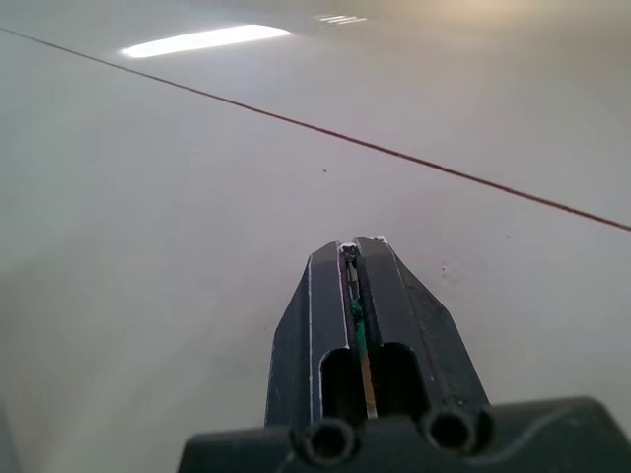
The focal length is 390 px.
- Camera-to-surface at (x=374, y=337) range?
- approximately 6.4cm
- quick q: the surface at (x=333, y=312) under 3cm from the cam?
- no
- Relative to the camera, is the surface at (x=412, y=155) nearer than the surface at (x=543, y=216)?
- no
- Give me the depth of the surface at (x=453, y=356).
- approximately 6.3cm
